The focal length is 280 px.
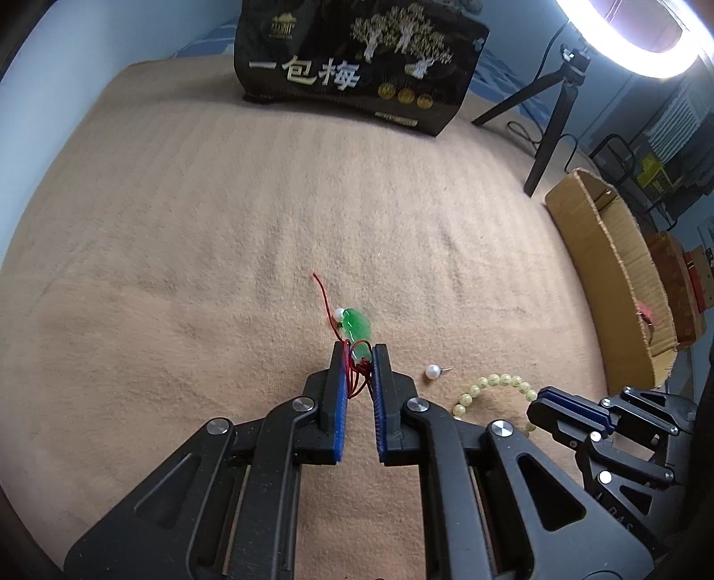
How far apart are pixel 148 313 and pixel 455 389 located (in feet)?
0.649

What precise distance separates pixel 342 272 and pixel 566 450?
244 mm

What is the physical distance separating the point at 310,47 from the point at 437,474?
307 mm

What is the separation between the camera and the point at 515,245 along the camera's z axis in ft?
0.742

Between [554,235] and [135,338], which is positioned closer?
[135,338]

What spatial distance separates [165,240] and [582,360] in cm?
36.4

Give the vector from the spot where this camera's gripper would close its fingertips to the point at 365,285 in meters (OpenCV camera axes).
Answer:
(0.005, -0.032, 0.044)

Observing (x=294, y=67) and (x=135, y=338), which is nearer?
(x=135, y=338)

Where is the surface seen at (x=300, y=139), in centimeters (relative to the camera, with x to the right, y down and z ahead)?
(-5.2, -12.7, 22.0)

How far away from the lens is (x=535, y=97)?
61.4cm

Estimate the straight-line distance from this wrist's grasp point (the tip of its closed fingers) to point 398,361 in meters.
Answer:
0.039

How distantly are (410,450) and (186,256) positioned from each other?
0.545 ft

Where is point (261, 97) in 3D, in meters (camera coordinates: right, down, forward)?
(-0.105, -0.199, 0.235)

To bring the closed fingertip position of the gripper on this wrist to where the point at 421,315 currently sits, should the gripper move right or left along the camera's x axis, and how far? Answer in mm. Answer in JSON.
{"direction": "right", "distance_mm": 41}

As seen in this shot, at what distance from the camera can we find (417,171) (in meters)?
0.235

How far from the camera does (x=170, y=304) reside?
0.139 meters

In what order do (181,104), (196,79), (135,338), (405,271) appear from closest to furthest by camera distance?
(135,338) < (405,271) < (181,104) < (196,79)

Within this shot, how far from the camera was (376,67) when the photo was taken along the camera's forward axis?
0.204 m

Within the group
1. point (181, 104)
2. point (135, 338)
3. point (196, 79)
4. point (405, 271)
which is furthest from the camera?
point (196, 79)

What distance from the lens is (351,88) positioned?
0.222 m

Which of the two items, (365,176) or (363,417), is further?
(365,176)

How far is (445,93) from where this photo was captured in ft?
0.719

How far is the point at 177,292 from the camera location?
0.468 feet

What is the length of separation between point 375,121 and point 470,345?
238 millimetres

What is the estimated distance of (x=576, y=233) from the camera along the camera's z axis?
231 mm

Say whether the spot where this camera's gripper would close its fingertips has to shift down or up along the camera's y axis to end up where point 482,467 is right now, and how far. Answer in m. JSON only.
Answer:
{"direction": "down", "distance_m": 0.020}

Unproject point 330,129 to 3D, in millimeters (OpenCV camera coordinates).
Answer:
(-26, -147, 235)
